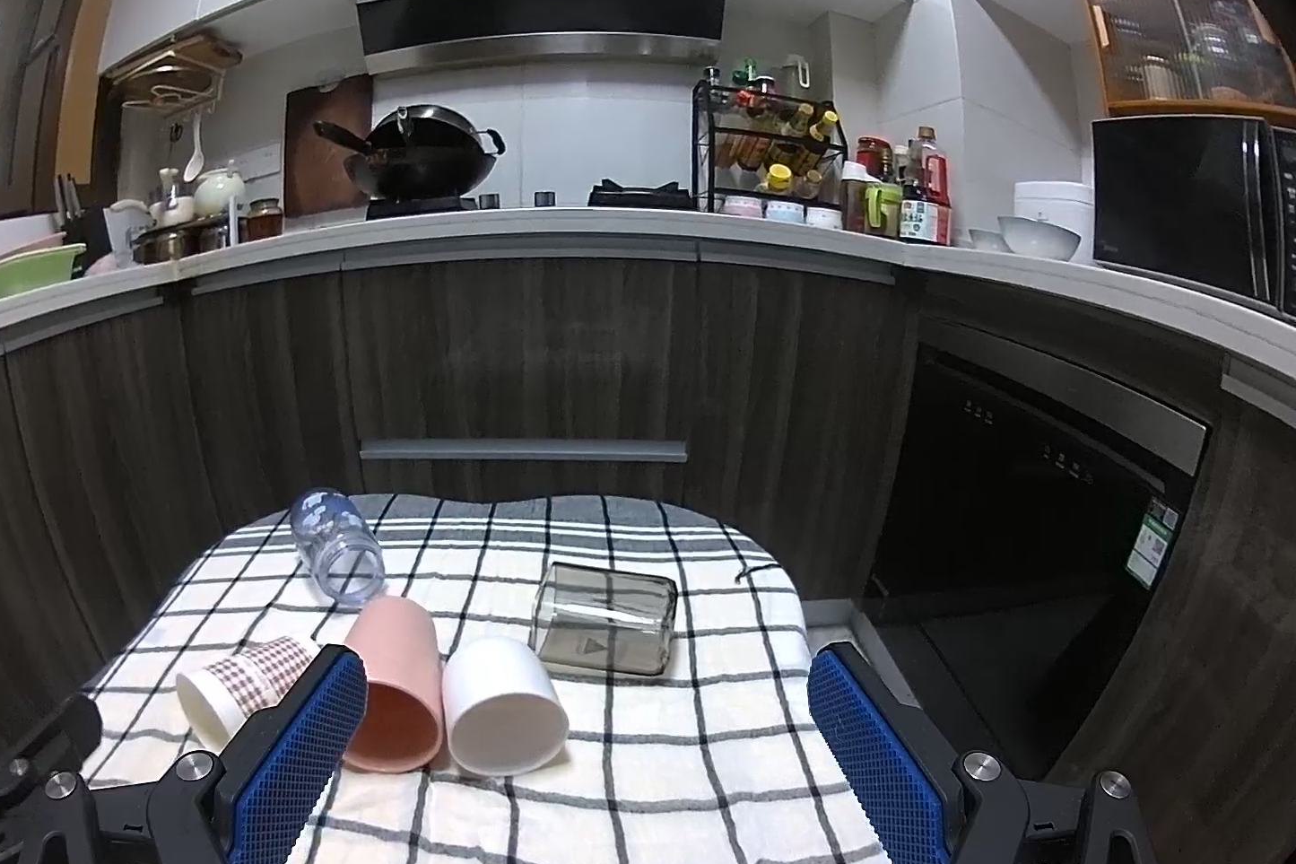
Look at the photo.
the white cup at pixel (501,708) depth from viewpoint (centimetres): 26.6
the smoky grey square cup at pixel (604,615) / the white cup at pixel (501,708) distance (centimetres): 11.0
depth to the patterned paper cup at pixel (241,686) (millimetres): 255
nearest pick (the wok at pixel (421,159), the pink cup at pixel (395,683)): pink cup
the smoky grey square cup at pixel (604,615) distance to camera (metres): 0.357
